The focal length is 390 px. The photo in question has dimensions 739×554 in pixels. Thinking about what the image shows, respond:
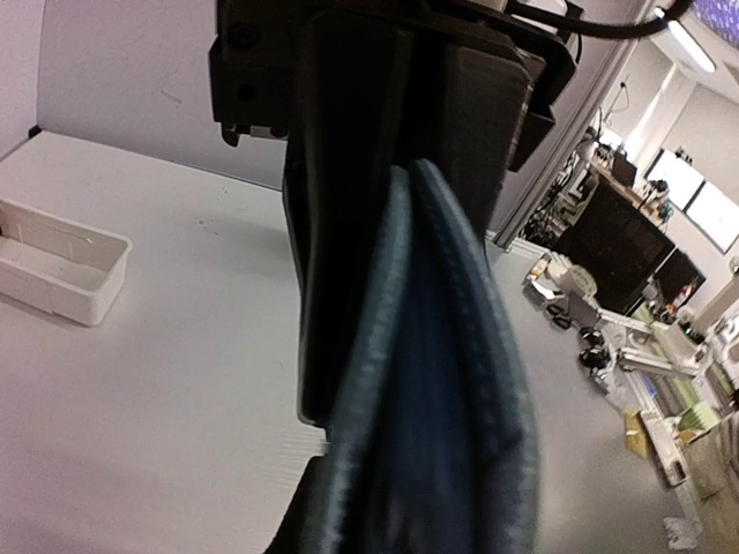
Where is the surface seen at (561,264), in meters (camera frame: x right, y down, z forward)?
(0.525, -0.015, 0.930)

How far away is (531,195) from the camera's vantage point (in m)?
0.800

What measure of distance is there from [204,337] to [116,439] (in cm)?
15.7

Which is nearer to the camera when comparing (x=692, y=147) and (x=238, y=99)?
(x=238, y=99)

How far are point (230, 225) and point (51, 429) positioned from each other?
1.285ft

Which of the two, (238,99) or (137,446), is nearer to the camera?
(238,99)

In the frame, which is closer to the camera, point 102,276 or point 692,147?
point 102,276

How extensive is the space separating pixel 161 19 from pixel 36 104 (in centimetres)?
33.3

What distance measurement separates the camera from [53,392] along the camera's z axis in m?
0.286

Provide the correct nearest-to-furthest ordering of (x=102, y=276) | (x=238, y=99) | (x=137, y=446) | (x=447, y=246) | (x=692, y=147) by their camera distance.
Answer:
(x=447, y=246) → (x=238, y=99) → (x=137, y=446) → (x=102, y=276) → (x=692, y=147)

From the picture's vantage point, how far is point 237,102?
10.5 cm

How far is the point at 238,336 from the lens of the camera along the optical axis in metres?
0.437

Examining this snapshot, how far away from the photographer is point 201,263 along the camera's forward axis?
497 millimetres

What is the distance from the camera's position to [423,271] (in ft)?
0.210

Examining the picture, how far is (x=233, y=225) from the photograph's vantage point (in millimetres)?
582

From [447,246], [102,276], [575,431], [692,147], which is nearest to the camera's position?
[447,246]

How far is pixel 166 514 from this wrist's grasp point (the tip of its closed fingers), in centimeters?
27.7

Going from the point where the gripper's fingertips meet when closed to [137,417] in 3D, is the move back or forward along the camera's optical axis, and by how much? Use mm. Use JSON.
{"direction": "forward", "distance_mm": 221}

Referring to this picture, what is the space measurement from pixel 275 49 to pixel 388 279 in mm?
63

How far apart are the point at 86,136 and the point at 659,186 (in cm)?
310.7

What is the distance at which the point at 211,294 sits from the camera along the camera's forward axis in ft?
1.527

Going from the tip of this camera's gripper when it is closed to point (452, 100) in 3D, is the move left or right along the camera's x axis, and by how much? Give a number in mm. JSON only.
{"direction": "right", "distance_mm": 19}

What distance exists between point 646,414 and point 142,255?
883mm

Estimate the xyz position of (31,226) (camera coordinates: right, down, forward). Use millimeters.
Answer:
(-403, -54, 367)

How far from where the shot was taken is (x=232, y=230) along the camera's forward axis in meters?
0.575

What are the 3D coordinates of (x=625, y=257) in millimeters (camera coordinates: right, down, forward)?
(1309, -63, 1635)

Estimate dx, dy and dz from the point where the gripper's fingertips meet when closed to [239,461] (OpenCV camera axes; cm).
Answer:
(-11.1, 12.4, 23.4)
